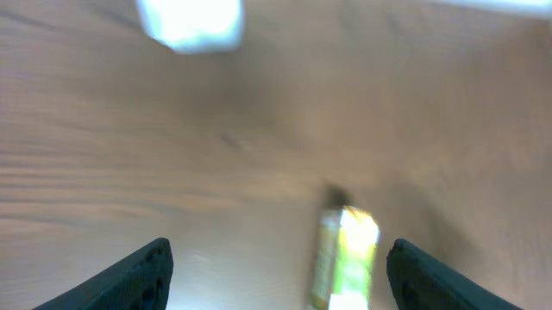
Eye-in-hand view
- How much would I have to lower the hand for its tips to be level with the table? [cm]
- The tool tip's height over the table is 22.6 cm.
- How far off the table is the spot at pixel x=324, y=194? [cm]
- The spot at pixel x=324, y=194 is 0.0 cm above the table.
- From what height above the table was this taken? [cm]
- The camera is 32.2 cm above the table.
